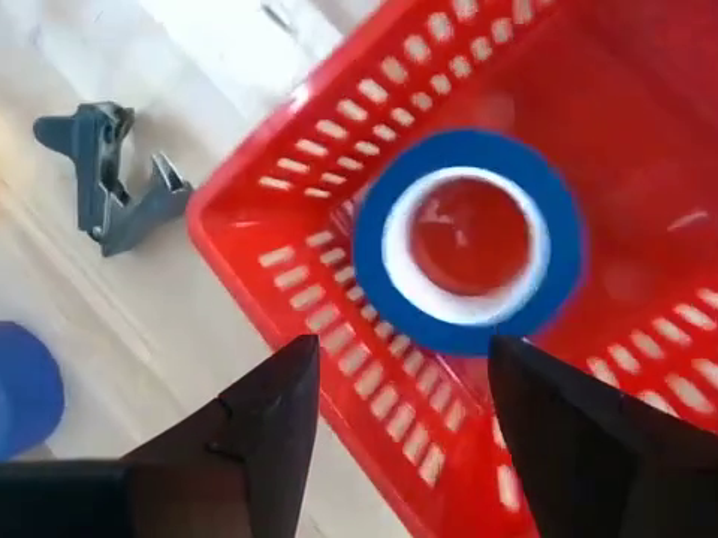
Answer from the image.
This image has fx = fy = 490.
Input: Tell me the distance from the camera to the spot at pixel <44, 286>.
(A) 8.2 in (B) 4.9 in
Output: (A)
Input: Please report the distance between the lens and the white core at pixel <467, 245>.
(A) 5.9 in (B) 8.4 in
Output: (A)
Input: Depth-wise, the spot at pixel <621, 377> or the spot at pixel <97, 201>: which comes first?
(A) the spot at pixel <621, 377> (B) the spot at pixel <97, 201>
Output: (A)
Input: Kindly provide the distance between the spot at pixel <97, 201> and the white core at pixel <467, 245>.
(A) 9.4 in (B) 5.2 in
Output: (B)
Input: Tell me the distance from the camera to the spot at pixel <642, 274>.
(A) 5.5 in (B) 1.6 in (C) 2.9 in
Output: (A)
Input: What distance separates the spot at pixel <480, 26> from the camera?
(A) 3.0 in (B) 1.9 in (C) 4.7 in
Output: (C)
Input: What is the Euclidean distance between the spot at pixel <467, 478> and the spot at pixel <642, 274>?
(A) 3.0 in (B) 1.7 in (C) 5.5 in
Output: (A)
